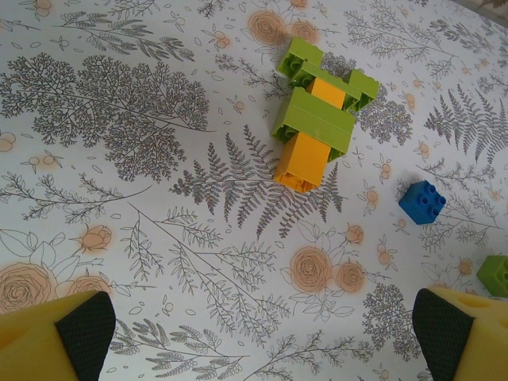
With x increasing rightward, is the step dx from the light green brick near column 496, row 274 to the image centre positive? Format: JSON

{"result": "no"}

If a wipe transition reveals the image starting from the left edge, is the gripper revealed before or after the loose blue brick near column 421, row 202? Format: JSON

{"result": "before"}

To get the loose blue brick near column 421, row 202 out of the picture by the longest sideways route, do I slide it right or left? Format: JSON

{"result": "left"}

Suppose two grippers wait at opposite side edges of the image. Which one, right or left, has the longer reach to the light green brick near column 496, row 274? Format: JSON

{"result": "left"}

